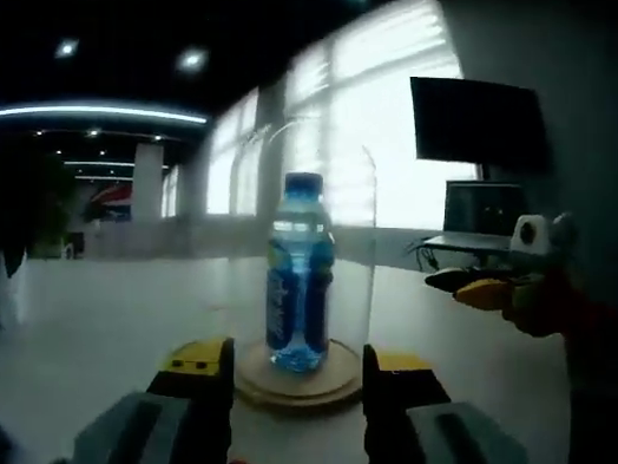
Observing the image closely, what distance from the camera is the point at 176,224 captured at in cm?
103.3

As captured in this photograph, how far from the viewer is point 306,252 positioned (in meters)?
0.24

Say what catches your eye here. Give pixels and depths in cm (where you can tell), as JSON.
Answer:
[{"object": "dark monitor", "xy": [478, 124], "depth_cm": 75.9}, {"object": "blue Mizone bottle", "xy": [298, 272], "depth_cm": 23.5}, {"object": "wide white table", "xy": [81, 318]}, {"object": "clear glass dome cover", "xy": [311, 228]}]

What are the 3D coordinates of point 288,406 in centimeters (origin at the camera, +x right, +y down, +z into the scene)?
(-2.0, 16.2, 19.0)

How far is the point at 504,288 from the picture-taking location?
0.18 m

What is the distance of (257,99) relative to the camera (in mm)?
3072

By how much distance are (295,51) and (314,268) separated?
3.12m

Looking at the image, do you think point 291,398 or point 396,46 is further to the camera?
point 396,46

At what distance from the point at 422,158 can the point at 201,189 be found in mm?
4577

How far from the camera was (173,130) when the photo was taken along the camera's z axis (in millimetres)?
4235

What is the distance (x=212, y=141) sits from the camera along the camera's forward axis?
4489 mm

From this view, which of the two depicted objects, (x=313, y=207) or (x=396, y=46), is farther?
(x=396, y=46)

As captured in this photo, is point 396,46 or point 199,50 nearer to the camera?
point 396,46

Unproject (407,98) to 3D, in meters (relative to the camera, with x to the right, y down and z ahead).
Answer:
(0.652, -0.892, 1.397)

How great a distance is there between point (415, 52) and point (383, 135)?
0.70 m

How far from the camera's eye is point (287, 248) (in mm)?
237

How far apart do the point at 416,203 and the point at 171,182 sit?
5.53 meters

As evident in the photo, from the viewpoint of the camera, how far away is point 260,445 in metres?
0.14
